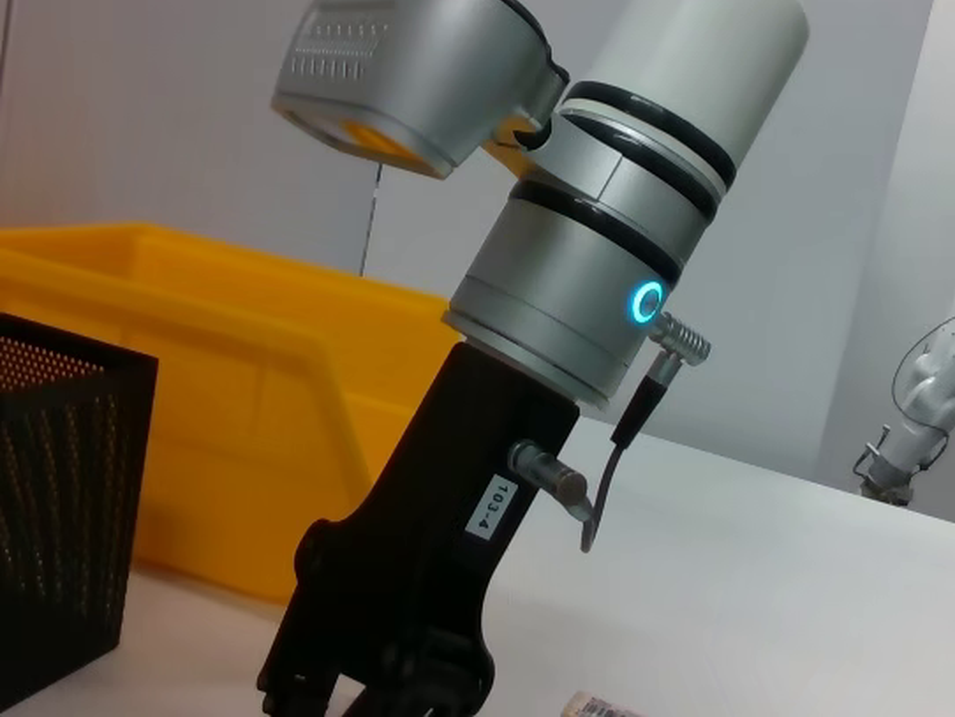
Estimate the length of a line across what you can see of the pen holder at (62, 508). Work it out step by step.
Physical size ≈ 11.6 cm
Opposite edges: (78, 335), (78, 668)
Apparent size = 668 − 335 = 333 px
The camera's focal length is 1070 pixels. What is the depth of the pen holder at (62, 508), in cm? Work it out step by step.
Depth = focal length × physical size / apparent size = 1070 × 11.6 / 333 = 37.3 cm
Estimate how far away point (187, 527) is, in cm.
45.3
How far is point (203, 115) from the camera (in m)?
0.66
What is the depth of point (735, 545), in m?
0.64
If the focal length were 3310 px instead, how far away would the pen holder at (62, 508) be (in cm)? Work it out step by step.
Depth = focal length × physical size / apparent size = 3310 × 11.6 / 333 = 115.3 cm
